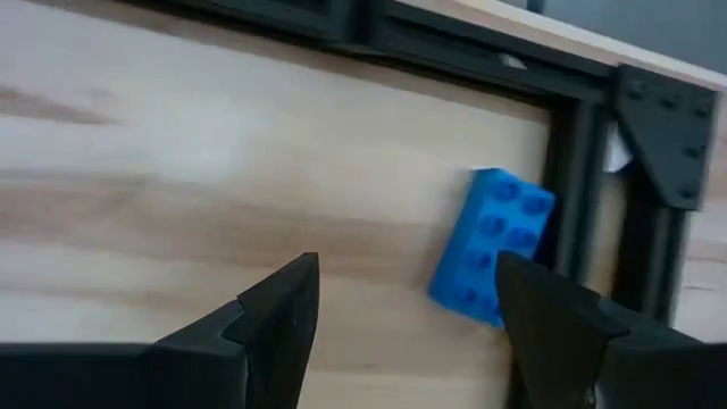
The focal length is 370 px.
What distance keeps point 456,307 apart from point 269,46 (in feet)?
0.45

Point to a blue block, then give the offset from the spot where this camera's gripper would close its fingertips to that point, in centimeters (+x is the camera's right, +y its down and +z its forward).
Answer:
(492, 241), offset (4.3, -0.3, 5.3)

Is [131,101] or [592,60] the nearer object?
[131,101]

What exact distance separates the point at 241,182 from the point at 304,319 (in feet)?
0.27

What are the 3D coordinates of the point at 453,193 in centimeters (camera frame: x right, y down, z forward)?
(4.0, -0.6, 17.7)

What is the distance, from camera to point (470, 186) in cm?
17.9

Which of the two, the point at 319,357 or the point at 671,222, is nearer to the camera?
the point at 319,357

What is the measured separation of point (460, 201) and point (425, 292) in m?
0.05

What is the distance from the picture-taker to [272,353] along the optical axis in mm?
71

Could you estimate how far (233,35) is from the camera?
15.0 cm

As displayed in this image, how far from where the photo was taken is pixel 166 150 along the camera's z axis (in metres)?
0.14

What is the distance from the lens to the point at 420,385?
0.18m

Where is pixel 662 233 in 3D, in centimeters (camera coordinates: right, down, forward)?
(15.4, 1.4, 19.2)

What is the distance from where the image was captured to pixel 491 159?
18.2 cm

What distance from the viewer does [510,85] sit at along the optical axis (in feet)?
0.56

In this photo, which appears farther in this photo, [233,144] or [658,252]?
[658,252]

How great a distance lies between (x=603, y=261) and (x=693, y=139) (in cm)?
7.9

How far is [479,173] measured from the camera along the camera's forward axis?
0.18 m
